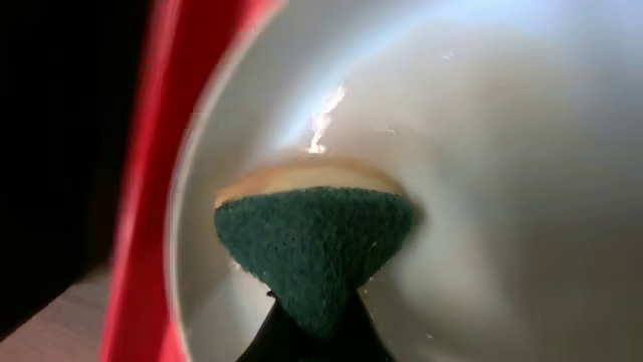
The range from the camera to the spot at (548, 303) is 84 mm.
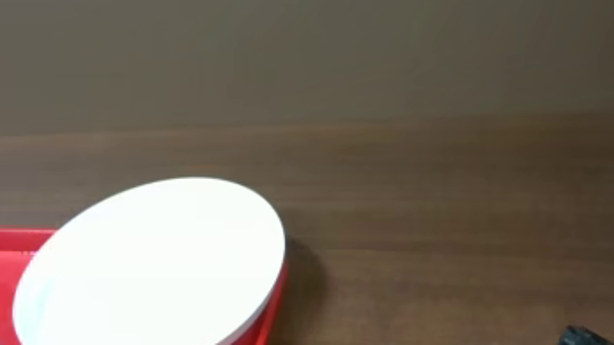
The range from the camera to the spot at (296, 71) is 619 mm.
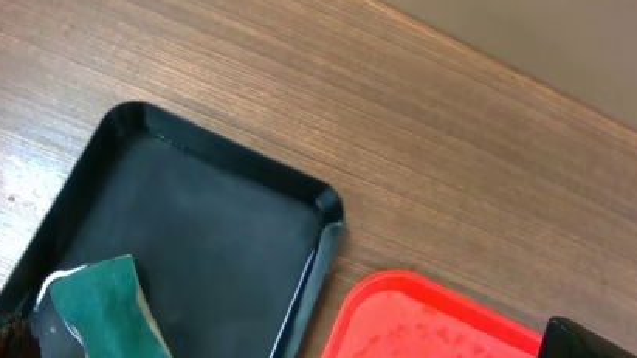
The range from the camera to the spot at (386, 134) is 441 mm.
